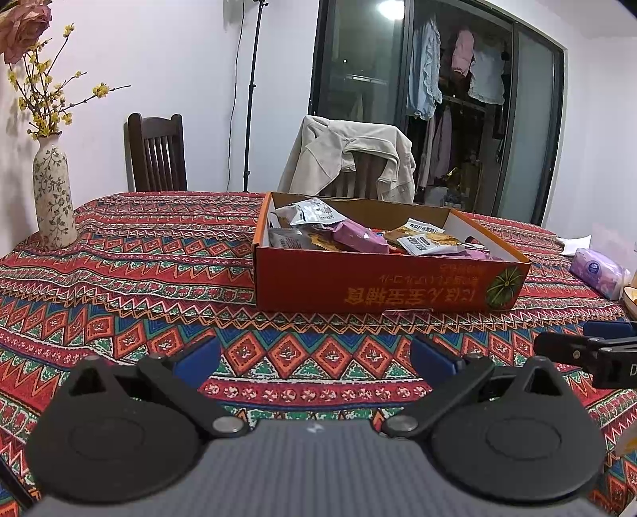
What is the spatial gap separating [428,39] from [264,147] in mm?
1877

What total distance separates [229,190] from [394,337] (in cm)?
176.9

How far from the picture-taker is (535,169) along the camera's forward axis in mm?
2110

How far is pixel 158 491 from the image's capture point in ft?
0.114

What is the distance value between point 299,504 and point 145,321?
265 millimetres

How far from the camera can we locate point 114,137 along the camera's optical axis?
64.7 cm

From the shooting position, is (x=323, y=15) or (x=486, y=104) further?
(x=486, y=104)

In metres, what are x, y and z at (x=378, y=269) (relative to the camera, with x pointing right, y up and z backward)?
(0.058, -0.004, -0.276)

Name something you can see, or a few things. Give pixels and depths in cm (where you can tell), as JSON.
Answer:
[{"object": "vase", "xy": [54, 195]}, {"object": "tissue pack", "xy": [597, 273]}, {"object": "box", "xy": [382, 284], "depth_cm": 28.6}, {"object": "table", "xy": [139, 278], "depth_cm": 31.7}]

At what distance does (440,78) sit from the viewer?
2.386 meters

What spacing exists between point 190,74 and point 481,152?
12.523ft

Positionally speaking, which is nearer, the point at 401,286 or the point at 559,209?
the point at 401,286

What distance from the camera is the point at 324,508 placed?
36mm

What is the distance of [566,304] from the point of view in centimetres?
34.8

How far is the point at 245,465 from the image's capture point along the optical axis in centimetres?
4.6

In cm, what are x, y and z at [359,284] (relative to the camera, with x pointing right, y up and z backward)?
(4.2, -1.8, -28.2)

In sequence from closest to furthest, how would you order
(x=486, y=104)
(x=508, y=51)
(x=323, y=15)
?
1. (x=323, y=15)
2. (x=508, y=51)
3. (x=486, y=104)

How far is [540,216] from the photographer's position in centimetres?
226.3
